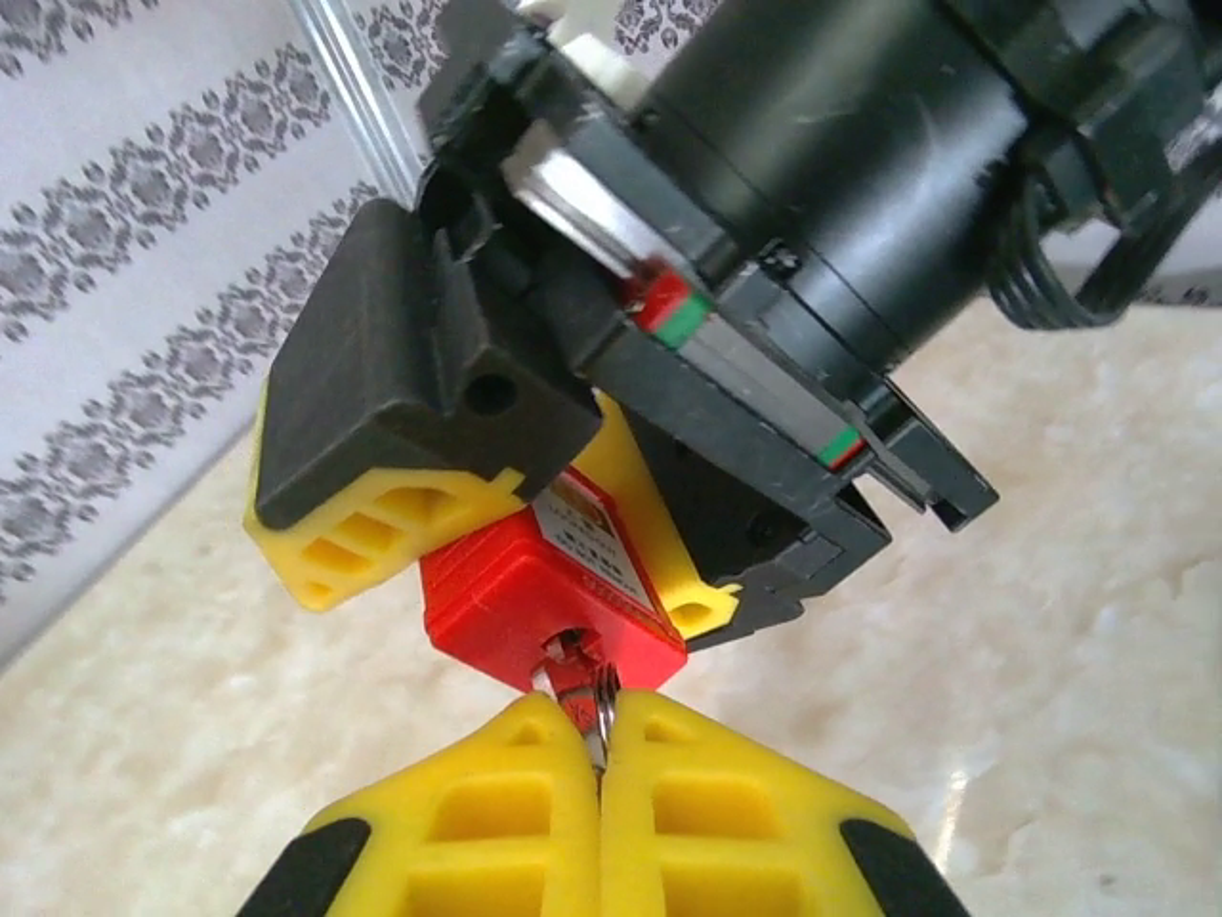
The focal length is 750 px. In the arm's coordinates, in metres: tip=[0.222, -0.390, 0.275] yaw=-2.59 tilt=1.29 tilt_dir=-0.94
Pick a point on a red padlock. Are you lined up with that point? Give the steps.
Red padlock: at (501, 608)
Spot straight below the gripper: below the image
Error right in the image ≈ -0.012 m
Error up in the image ≈ 0.015 m
Image right, in the arm's axes = (cos(yaw), sin(yaw)) = (cos(-2.59), sin(-2.59)) = (-0.852, -0.524)
Image up, in the arm's axes = (-sin(yaw), cos(yaw)) = (0.524, -0.852)
Move = error right × image right + error up × image up = -0.012 × (-0.852, -0.524) + 0.015 × (0.524, -0.852) = (0.018, -0.006) m
New position = tip + move = (0.222, -0.390) + (0.018, -0.006) = (0.240, -0.396) m
Distance to move = √(0.018² + (-0.006)²) = 0.019 m
Lined up (within 0.02 m)? 0.019 < 0.02, so yes
